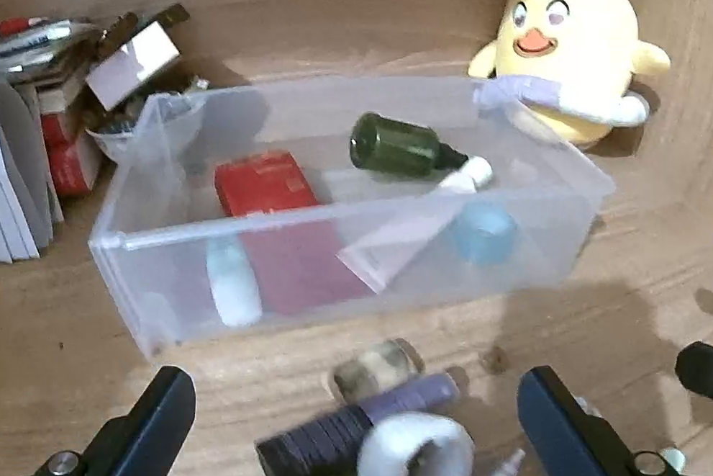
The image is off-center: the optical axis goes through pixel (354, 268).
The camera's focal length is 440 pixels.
Input: x, y, z in millimetres of the green bottle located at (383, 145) relative to the camera (x right, y down, z forward)?
Output: (18, -73, 295)
